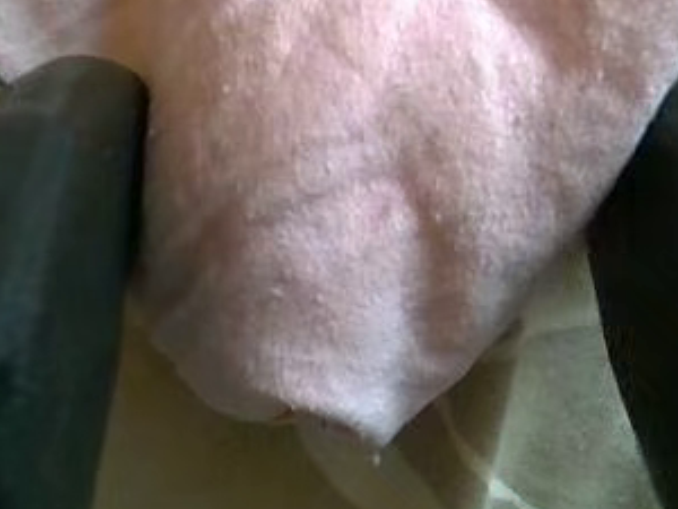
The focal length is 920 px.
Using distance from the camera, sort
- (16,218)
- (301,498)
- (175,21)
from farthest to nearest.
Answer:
(301,498), (175,21), (16,218)

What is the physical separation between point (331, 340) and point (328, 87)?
0.071 feet

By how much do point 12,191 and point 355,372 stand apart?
0.03 metres

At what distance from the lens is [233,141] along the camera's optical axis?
0.08 metres

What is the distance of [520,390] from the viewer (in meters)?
0.10

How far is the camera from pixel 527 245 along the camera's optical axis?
0.08m

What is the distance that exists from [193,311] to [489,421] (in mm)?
39

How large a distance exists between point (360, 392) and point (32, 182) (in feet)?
0.11

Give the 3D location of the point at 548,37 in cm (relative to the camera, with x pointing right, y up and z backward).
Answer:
(1.7, 1.8, -7.5)

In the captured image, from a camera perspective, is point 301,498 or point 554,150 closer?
point 554,150

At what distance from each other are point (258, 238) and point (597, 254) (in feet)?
0.11

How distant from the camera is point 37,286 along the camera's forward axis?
0.193 ft

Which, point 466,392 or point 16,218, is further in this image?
point 466,392

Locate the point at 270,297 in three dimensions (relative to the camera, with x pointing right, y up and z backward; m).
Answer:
(-0.006, -0.004, -0.078)

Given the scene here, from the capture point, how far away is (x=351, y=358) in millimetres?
79

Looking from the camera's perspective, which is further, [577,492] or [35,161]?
[577,492]

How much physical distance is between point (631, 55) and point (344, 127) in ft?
0.08

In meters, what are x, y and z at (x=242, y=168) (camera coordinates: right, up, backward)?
(-0.008, 0.007, -0.077)

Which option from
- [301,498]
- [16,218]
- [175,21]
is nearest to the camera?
[16,218]

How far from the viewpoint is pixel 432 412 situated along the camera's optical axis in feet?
0.34

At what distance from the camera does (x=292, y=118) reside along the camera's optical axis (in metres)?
0.08

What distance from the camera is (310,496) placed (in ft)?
0.36

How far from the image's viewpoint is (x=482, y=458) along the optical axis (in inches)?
4.07
